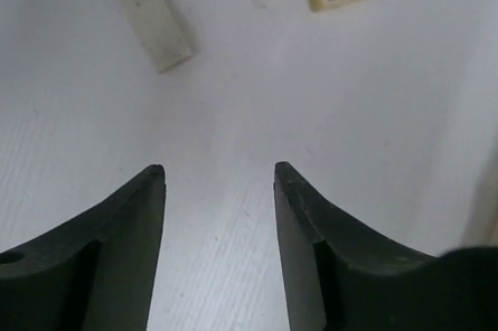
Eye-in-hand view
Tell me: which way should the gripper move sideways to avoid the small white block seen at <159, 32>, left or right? Right.
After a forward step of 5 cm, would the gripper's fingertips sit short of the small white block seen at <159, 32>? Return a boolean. True
